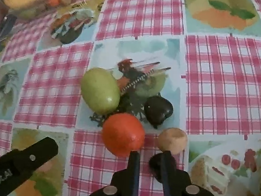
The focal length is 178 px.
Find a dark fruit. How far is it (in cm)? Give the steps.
Location: (158, 109)
Opposite edges: (146, 118), (167, 99)
Apparent size = sqrt((167 - 146)^2 + (118 - 99)^2) = 28 px
Real size ≈ 2.6 cm
Depth = focal length * real size / apparent size = 178 * 2.6 / 28 = 16.5 cm
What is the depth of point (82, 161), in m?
0.17
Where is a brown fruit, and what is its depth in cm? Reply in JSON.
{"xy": [172, 140], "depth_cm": 14.5}
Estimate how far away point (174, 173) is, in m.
0.09
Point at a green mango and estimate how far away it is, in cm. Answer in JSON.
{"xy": [100, 91], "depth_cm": 16.0}
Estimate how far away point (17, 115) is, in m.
0.21
